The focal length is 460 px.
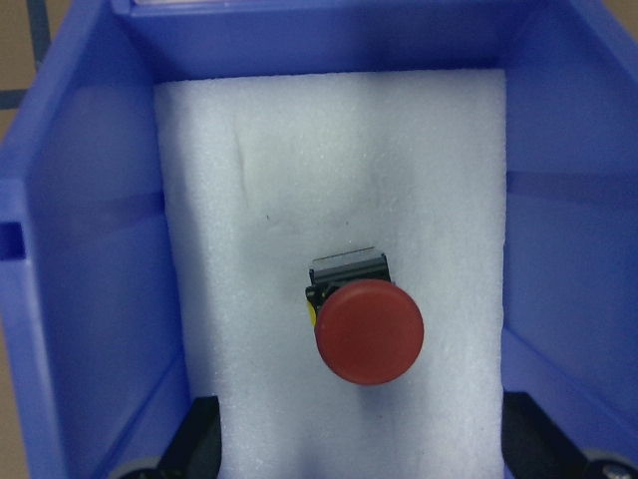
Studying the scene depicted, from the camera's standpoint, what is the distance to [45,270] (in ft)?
0.43

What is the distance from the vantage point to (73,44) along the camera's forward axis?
0.521 ft

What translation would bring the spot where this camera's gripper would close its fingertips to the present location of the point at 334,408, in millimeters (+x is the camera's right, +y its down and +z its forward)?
(-6, 28, 76)

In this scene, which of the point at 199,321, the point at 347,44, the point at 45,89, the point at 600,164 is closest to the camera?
the point at 45,89

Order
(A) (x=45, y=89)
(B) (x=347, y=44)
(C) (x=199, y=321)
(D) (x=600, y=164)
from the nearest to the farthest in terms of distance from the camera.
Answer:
1. (A) (x=45, y=89)
2. (D) (x=600, y=164)
3. (B) (x=347, y=44)
4. (C) (x=199, y=321)

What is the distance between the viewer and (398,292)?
0.15 metres

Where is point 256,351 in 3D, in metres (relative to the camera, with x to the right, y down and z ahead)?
(-0.033, 0.056, 0.228)

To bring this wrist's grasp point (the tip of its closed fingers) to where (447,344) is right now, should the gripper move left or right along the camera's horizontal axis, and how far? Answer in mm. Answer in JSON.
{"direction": "right", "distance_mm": 51}

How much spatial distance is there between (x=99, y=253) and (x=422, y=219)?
14.3cm

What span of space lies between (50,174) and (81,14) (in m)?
0.07

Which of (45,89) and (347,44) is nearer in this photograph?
(45,89)

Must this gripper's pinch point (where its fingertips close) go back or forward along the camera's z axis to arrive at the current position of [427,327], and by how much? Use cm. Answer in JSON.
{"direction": "forward", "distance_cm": 7.3}

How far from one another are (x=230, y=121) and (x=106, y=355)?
0.382 feet

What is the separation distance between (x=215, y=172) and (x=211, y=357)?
9.0 cm

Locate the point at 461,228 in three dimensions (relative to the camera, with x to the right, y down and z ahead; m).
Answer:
(0.068, -0.005, 0.227)

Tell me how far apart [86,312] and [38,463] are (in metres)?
0.04

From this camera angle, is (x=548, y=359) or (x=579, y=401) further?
(x=548, y=359)

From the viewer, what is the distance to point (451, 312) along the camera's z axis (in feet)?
0.76

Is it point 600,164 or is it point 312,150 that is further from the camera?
point 312,150

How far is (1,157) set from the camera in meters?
0.13

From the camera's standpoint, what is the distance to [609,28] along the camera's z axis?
165 mm

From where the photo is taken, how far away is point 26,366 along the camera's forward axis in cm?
12.8

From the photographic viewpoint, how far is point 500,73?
0.740 ft

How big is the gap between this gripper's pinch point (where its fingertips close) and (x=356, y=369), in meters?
0.01

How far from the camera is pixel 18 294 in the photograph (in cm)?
12.6

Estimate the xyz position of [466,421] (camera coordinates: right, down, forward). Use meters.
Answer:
(0.075, 0.097, 0.243)

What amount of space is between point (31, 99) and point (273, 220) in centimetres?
11.0
